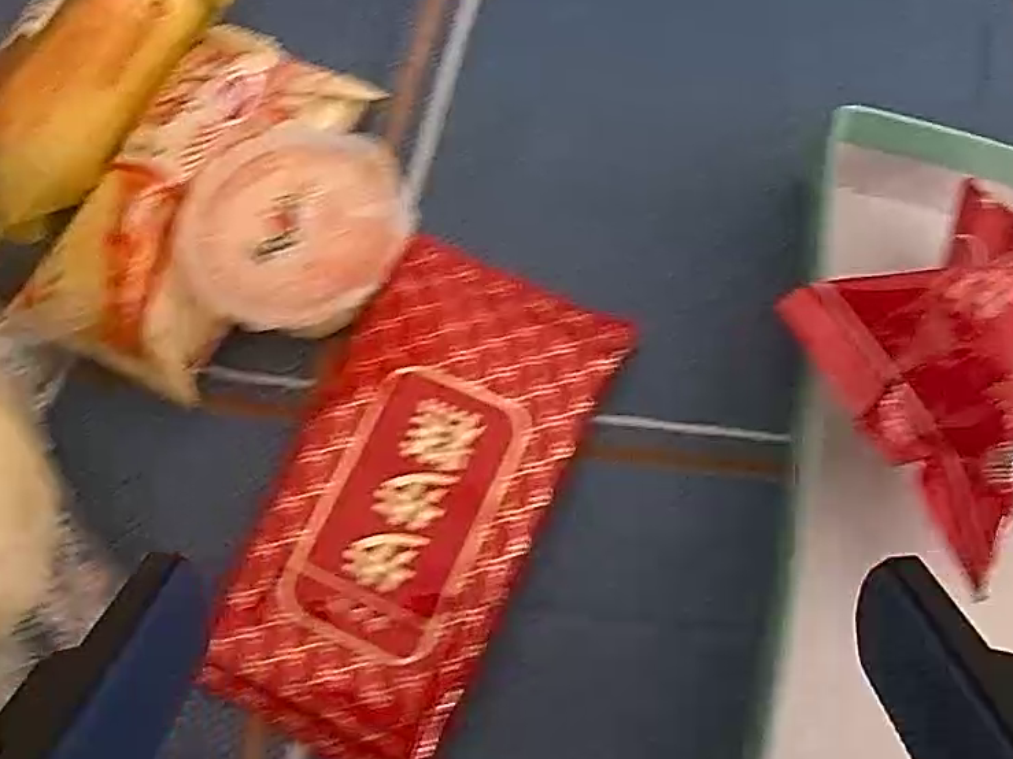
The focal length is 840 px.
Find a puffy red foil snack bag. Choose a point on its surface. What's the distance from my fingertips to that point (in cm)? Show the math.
Where the fingertips would meet: at (524, 551), depth: about 13.1 cm
Puffy red foil snack bag: at (383, 562), depth: about 16.3 cm
Forward = object depth - fingertip depth = 16.3 - 13.1 = 3.2 cm
Right of the fingertips: about -2.9 cm
Down from the fingertips: about 1.1 cm
Total distance = sqrt(forward^2 + right^2 + down^2) = sqrt(3.2^2 + (-2.9)^2 + 1.1^2) = 4.5 cm
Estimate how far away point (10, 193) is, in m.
0.174
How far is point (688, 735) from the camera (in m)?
0.158
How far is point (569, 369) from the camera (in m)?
0.185
